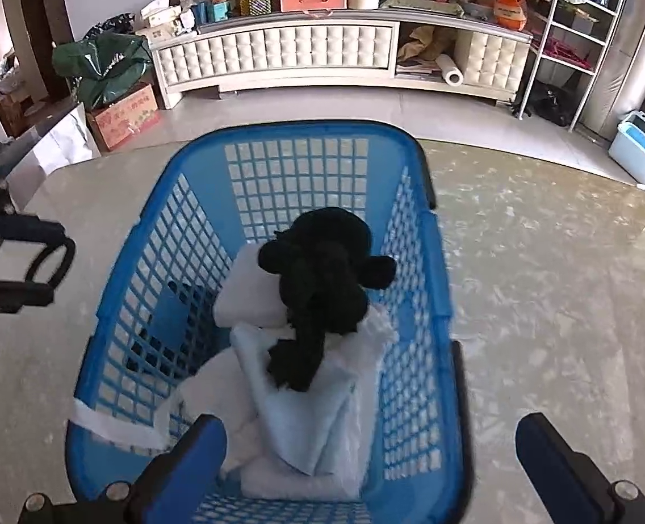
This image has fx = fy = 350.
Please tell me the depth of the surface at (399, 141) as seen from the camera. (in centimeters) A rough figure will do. Approx. 24 cm
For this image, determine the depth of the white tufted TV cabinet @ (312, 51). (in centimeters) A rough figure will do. Approx. 133 cm
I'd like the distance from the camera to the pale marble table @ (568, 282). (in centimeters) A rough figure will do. Approx. 30 cm
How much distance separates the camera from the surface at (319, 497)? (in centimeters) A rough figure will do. Approx. 17 cm
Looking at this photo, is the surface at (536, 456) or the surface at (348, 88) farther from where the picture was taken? The surface at (348, 88)
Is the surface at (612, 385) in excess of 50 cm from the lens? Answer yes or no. No
